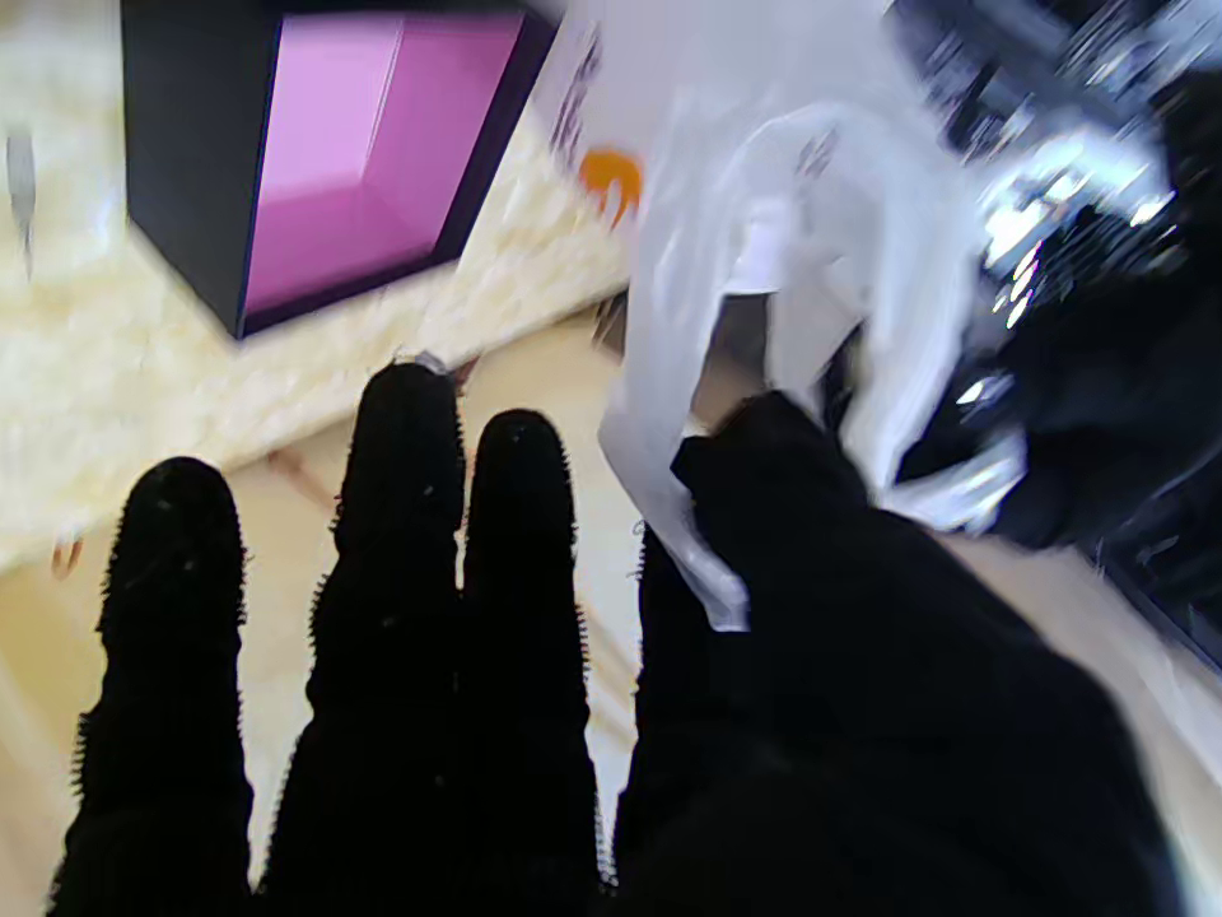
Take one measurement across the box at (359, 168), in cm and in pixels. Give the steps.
True span: about 14.4 cm
Edges: (127, 168), (497, 168)
Apparent span = 497 - 127 = 370 px
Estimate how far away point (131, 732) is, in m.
0.085
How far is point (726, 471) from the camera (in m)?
0.081
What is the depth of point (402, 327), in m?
0.534
